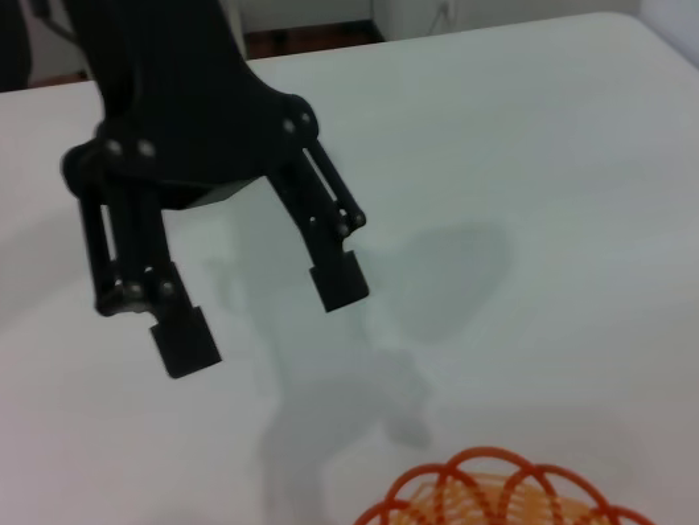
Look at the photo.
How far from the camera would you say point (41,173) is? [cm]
53.1 centimeters
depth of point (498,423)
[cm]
38.0 centimeters
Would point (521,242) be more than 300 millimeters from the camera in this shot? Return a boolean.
True
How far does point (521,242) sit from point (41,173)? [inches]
12.2 inches
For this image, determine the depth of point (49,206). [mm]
506 millimeters
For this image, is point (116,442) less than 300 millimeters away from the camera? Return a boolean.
False
